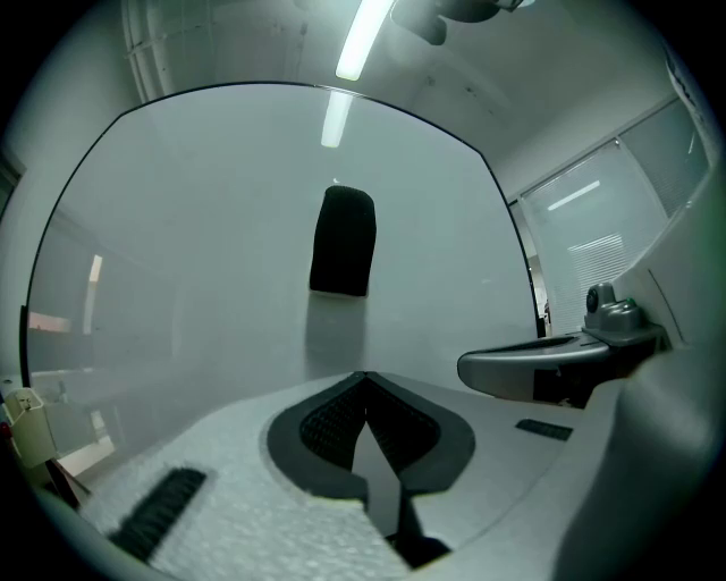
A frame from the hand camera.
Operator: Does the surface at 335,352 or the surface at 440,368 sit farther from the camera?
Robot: surface at 440,368
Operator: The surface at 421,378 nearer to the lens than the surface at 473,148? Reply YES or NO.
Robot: YES
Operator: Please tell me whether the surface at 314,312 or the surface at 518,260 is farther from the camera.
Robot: surface at 518,260
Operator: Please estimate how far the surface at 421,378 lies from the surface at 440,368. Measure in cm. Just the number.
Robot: 3.2
